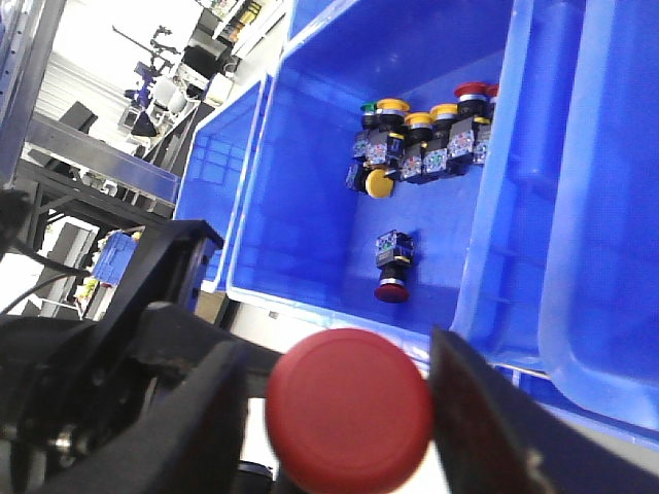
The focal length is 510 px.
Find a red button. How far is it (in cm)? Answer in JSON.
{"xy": [348, 406], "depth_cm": 10.4}
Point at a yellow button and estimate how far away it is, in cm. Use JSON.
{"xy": [378, 184], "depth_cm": 64.3}
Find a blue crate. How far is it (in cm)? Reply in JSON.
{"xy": [220, 160], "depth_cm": 109.8}
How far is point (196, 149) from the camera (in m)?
1.083
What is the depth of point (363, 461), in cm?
9.8
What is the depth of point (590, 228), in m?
0.225
